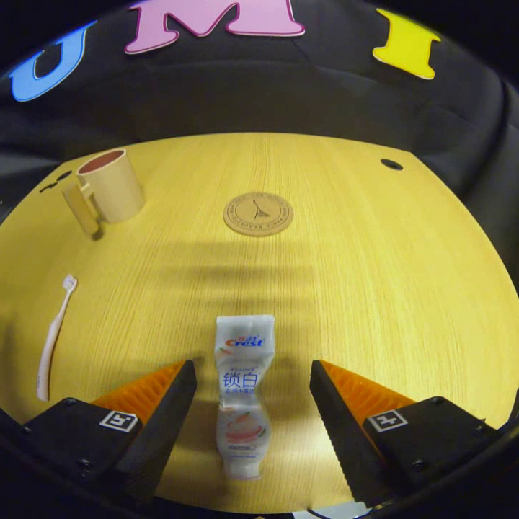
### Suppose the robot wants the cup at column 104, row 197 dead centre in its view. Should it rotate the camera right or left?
left

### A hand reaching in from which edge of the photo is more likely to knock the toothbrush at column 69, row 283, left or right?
left

